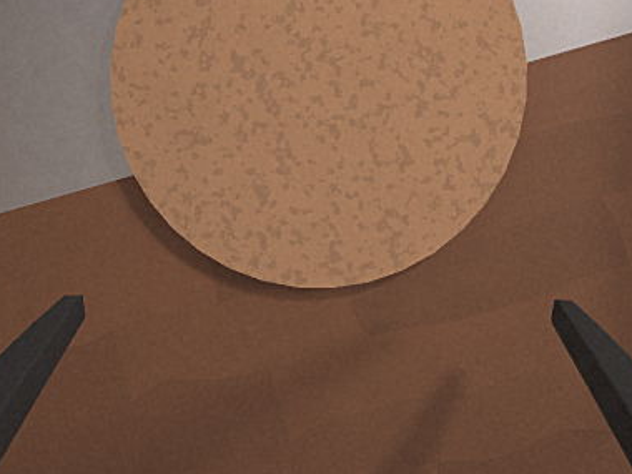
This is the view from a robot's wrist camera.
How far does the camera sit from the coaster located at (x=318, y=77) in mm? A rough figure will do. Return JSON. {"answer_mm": 152}
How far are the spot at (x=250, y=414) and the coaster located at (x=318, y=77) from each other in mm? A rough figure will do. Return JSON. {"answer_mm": 90}
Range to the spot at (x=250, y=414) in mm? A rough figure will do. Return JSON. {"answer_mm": 171}
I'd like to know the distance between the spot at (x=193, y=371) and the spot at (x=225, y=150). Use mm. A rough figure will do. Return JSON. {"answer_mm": 60}
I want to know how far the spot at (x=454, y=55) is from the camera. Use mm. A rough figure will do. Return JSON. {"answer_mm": 148}
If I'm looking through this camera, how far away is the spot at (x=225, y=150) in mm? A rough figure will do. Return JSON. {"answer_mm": 156}
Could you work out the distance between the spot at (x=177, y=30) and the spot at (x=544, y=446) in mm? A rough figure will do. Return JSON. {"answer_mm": 142}
